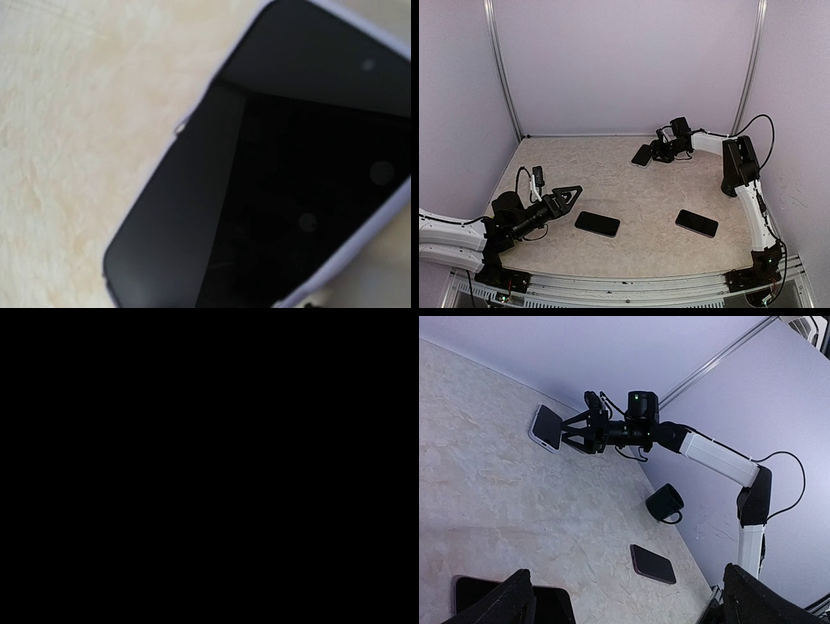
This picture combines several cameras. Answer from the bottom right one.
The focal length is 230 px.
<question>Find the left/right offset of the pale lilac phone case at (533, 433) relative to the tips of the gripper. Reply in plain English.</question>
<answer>My estimate is 18.2 cm to the left.</answer>
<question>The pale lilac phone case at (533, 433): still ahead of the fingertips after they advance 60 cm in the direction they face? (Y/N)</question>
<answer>N</answer>
